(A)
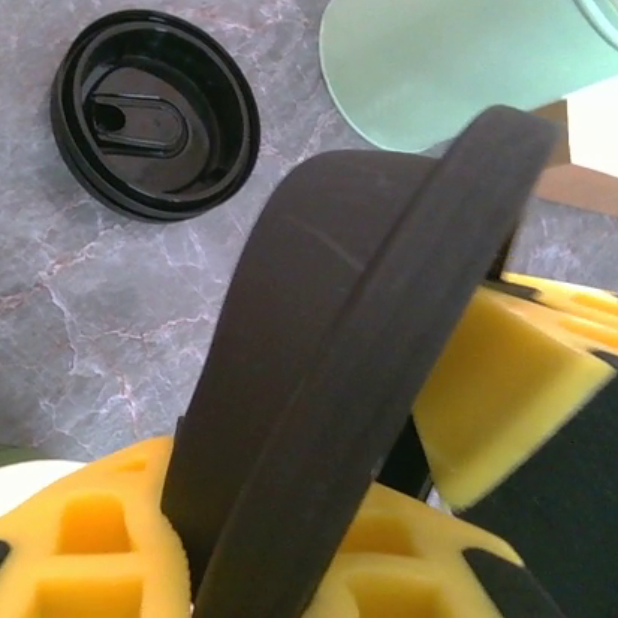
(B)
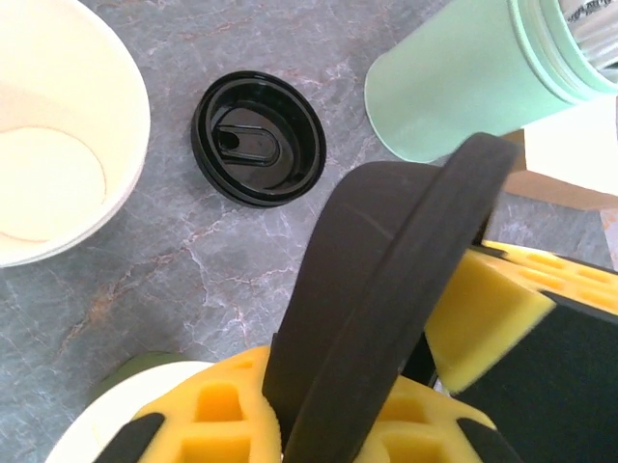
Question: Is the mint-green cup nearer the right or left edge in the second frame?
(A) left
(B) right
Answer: B

